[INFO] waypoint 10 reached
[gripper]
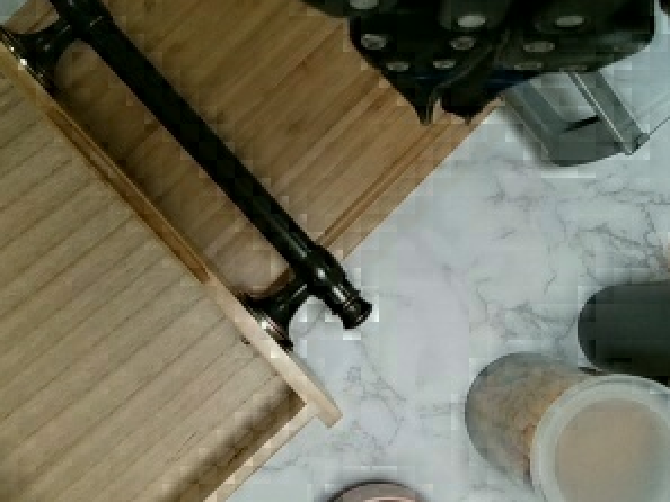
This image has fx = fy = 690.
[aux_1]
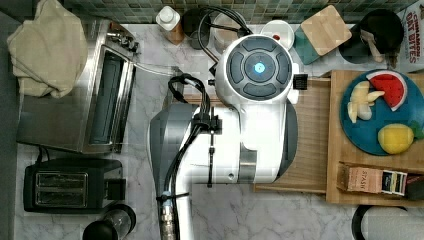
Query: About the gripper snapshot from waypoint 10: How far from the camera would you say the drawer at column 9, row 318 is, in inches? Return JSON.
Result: {"result_in": 19.3}
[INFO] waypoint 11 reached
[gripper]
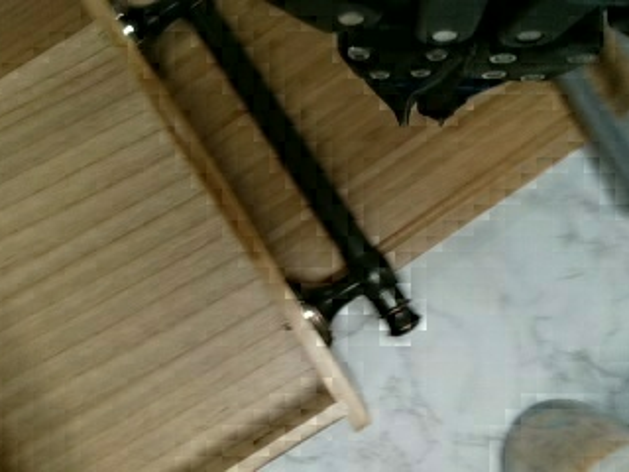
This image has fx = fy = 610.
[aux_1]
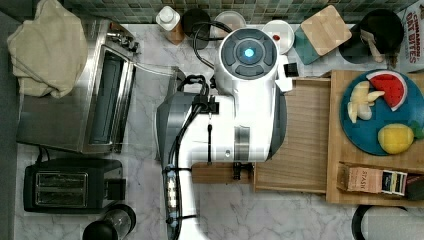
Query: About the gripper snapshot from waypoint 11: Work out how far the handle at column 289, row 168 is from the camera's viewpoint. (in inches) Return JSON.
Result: {"result_in": 16.1}
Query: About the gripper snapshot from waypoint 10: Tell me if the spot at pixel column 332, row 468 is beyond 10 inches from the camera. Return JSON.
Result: {"result": true}
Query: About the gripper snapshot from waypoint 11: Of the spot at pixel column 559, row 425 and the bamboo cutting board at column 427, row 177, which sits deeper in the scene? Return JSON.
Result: {"result": "bamboo cutting board at column 427, row 177"}
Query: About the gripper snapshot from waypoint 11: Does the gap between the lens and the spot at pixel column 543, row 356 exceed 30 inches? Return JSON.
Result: {"result": false}
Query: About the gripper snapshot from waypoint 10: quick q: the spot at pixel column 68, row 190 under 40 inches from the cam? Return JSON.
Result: {"result": true}
